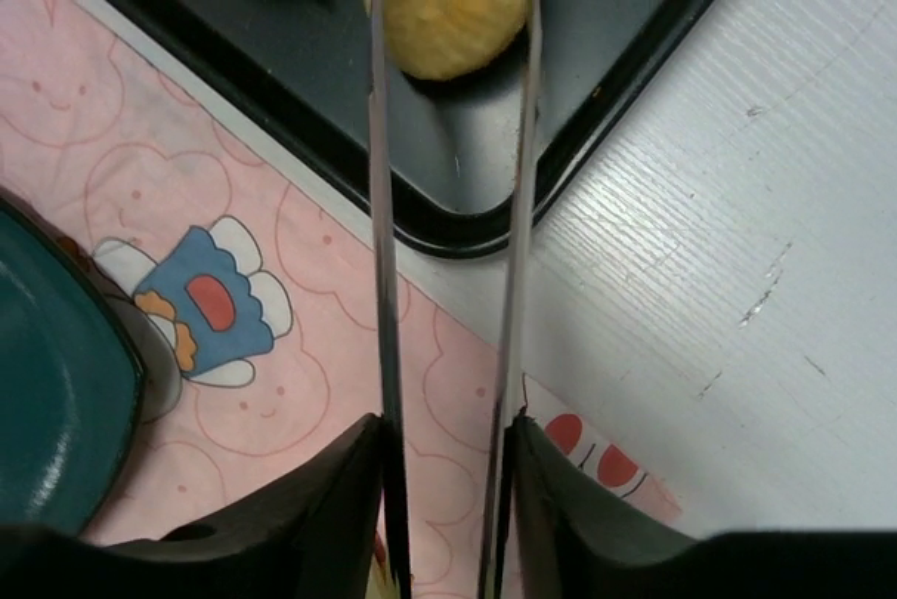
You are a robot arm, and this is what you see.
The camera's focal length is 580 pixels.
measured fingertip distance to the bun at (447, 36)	13cm
